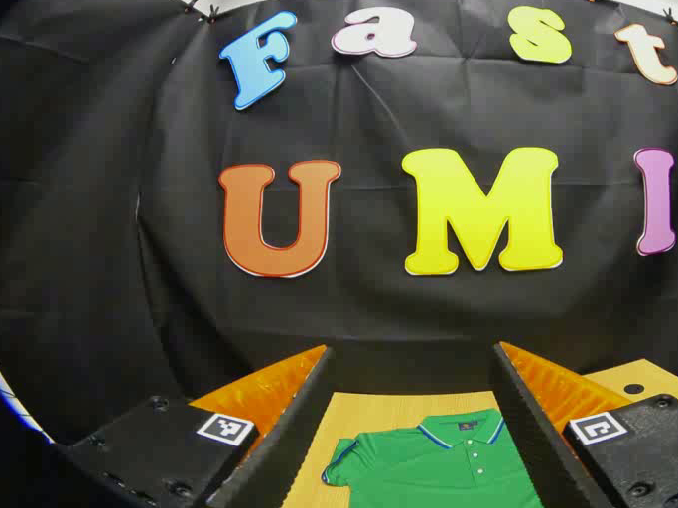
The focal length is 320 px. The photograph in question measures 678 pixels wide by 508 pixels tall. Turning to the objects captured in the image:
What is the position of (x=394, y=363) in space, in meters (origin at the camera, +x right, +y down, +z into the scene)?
(0.107, 0.271, 0.642)

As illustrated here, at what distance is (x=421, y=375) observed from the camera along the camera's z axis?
2.078 feet

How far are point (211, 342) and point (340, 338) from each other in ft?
1.145

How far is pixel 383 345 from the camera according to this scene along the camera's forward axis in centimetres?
64.1

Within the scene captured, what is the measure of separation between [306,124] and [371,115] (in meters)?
0.152

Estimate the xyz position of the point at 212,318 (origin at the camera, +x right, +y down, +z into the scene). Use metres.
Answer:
(-0.320, 0.185, 0.733)

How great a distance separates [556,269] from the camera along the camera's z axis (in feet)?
1.795

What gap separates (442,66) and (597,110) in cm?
41.0

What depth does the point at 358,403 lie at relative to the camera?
0.626 m

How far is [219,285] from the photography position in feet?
2.361

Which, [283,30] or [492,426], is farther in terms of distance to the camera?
[283,30]

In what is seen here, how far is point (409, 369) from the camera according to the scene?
2.090 feet

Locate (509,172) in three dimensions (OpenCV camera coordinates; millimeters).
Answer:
(340, -186, 552)

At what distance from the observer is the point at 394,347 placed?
25.07 inches

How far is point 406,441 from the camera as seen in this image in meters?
0.474

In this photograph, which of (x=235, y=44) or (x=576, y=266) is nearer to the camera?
(x=576, y=266)

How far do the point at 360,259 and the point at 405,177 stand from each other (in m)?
0.209

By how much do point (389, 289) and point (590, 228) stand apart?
465 mm

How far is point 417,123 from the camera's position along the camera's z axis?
23.67 inches

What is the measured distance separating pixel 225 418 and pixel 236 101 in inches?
32.93

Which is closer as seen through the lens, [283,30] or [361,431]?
[361,431]
